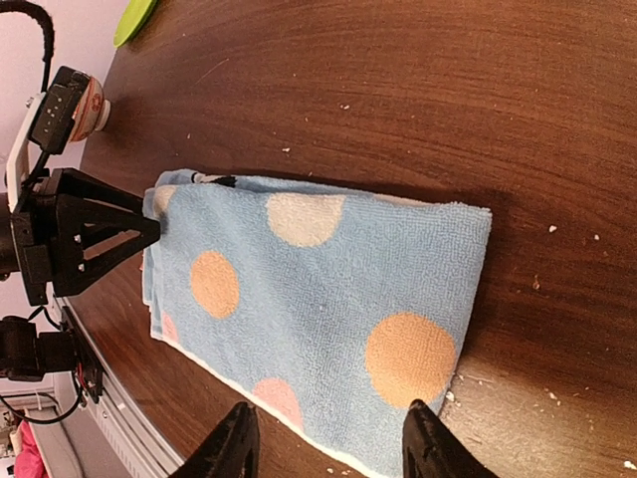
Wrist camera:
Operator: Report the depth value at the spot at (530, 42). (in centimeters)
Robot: About 13.1 cm.
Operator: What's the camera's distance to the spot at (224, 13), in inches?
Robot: About 10.9 in.
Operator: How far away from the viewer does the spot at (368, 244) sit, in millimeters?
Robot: About 152 mm.
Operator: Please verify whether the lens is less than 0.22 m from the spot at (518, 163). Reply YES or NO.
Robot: YES.
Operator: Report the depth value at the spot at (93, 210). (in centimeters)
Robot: About 17.8 cm.
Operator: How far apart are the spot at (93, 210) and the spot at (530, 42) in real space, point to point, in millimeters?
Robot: About 270 mm.
